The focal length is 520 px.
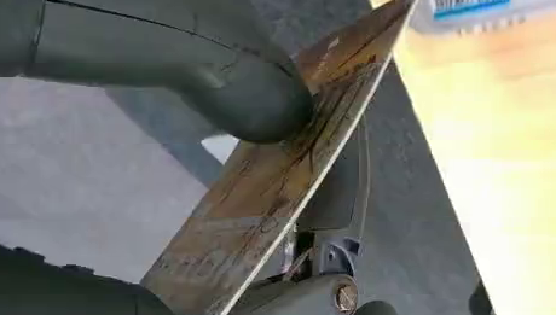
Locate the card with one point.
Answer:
(284, 171)

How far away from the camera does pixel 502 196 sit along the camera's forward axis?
273 mm

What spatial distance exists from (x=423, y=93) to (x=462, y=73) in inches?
0.76

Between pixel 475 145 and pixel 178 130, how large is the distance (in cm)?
150.0

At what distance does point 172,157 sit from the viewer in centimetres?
181.4

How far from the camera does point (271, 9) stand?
120.6 centimetres

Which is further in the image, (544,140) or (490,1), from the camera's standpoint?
(544,140)

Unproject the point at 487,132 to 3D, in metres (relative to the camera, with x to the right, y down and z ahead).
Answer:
(0.096, -0.011, 0.236)

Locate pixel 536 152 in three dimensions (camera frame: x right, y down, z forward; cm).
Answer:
(12.0, -0.2, 24.1)

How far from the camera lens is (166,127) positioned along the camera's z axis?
1.68m

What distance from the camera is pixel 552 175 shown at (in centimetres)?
25.2

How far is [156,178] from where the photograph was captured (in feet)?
6.38

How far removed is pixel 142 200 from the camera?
2117mm

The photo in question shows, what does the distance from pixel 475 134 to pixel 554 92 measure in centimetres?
4.0

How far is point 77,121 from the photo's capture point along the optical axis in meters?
1.75

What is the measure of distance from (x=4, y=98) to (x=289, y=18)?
3.493ft
